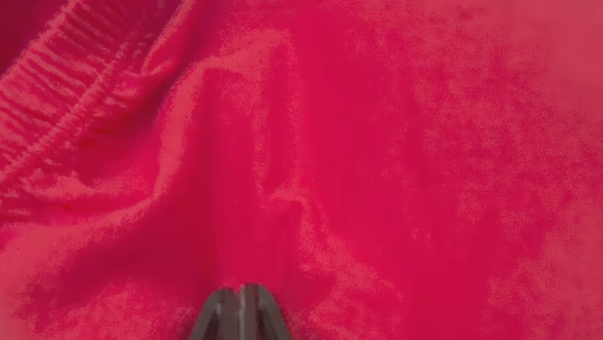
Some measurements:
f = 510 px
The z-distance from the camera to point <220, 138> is 10.8 cm.
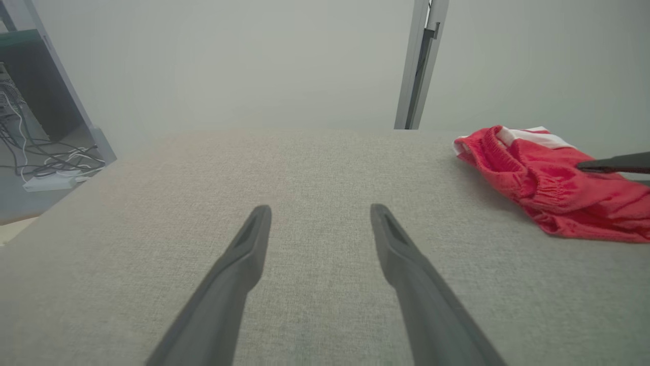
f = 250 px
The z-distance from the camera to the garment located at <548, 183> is 19.7 cm.
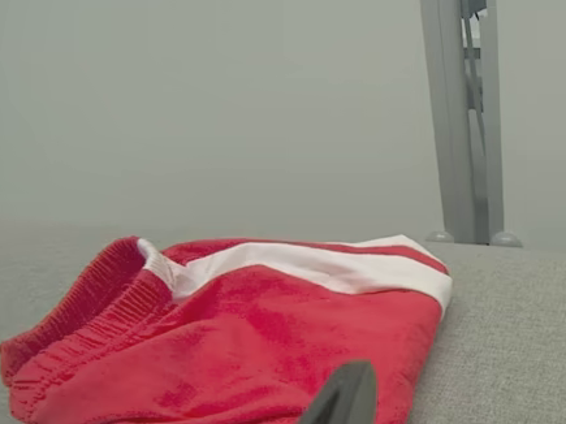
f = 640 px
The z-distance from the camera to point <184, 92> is 81.4 cm.
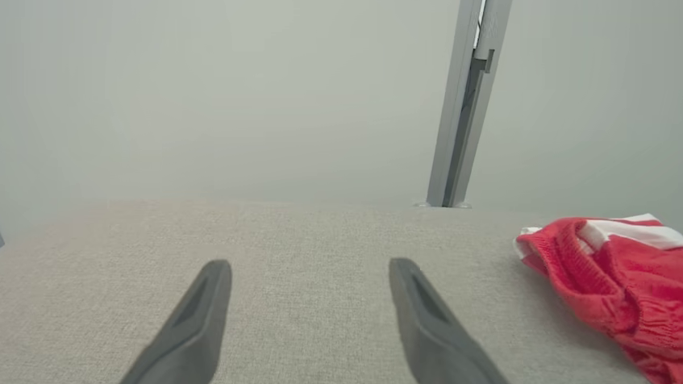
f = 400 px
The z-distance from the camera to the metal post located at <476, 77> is 65.5 cm.
